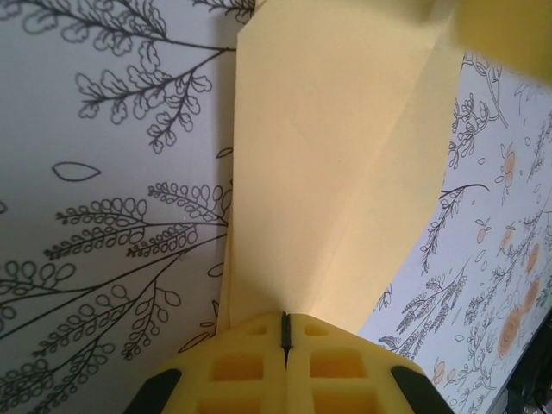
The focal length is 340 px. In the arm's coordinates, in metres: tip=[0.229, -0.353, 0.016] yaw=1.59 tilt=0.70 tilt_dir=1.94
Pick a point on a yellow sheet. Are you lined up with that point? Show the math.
Yellow sheet: at (336, 172)
Spot straight below the gripper: (279, 326)
Gap right in the image ≈ 0.019 m
Gap up in the image ≈ 0.043 m
Image right, in the arm's axes = (cos(yaw), sin(yaw)) = (cos(1.59), sin(1.59)) = (-0.019, 1.000)
Image up, in the arm's axes = (-sin(yaw), cos(yaw)) = (-1.000, -0.019)
Move = gap right × image right + gap up × image up = 0.019 × (-0.019, 1.000) + 0.043 × (-1.000, -0.019) = (-0.043, 0.018) m
Target = tip + move = (0.229, -0.353) + (-0.043, 0.018) = (0.186, -0.335) m
Distance to move = √((-0.043)² + 0.018²) = 0.047 m
Lined up (within 0.02 m)? 0.047 ≥ 0.02, so no
